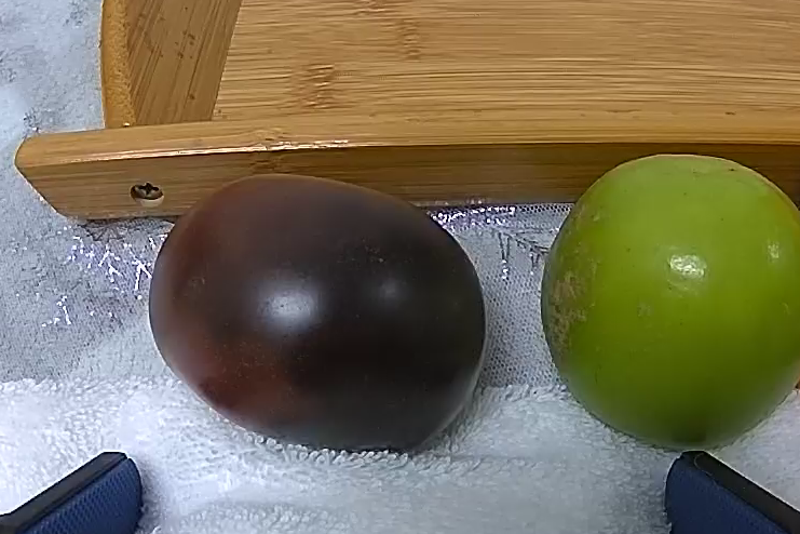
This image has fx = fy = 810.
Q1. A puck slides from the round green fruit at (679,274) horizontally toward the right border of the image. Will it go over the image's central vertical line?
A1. no

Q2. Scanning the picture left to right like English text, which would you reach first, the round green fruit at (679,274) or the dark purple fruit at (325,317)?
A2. the dark purple fruit

